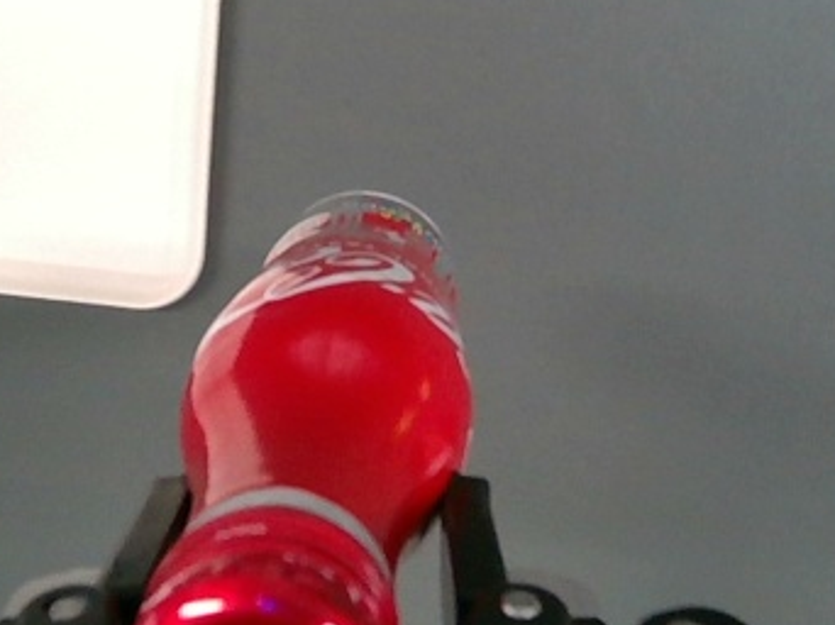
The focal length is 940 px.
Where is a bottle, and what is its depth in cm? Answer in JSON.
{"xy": [330, 399], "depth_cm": 15.1}
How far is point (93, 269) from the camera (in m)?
0.517
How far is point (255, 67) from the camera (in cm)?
49.7
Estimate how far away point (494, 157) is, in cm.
50.0
